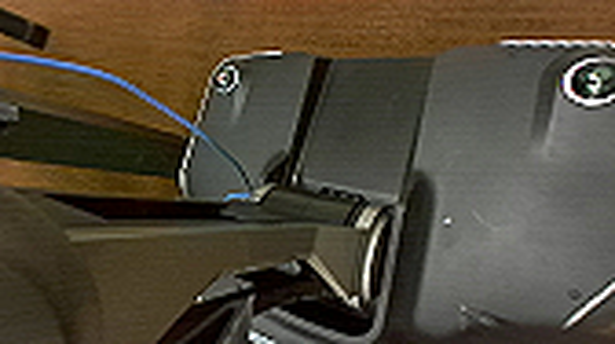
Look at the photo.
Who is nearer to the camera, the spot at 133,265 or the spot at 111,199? Closer: the spot at 133,265
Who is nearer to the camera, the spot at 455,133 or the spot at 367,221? Closer: the spot at 367,221
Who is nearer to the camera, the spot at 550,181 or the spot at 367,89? Closer: the spot at 550,181
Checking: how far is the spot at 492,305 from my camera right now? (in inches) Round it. I'd estimate 14 in.
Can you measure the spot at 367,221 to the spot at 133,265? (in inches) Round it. Roughly 10 in in a straight line.
